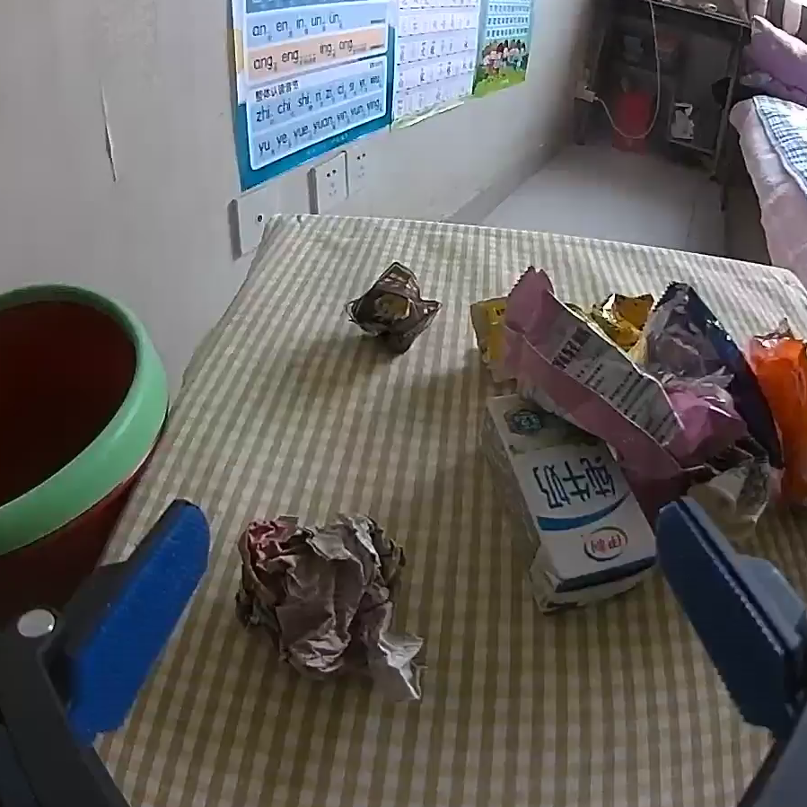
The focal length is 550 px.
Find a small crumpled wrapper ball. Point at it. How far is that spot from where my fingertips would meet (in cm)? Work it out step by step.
Where the fingertips would meet: at (434, 493), depth: about 13.1 cm
Small crumpled wrapper ball: at (394, 304), depth: about 35.1 cm
Forward = object depth - fingertip depth = 35.1 - 13.1 = 22.0 cm
Right of the fingertips: about -2.6 cm
Down from the fingertips: about -6.3 cm
Distance = sqrt(forward^2 + right^2 + down^2) = sqrt(22.0^2 + (-2.6)^2 + (-6.3)^2) = 23.0 cm
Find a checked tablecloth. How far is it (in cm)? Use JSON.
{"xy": [441, 771], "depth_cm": 16.8}
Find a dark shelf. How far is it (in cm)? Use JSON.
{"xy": [671, 66], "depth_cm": 212.2}
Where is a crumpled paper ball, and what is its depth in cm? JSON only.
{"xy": [326, 605], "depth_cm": 18.6}
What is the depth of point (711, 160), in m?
2.164
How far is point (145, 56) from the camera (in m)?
0.479
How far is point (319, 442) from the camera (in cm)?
30.3
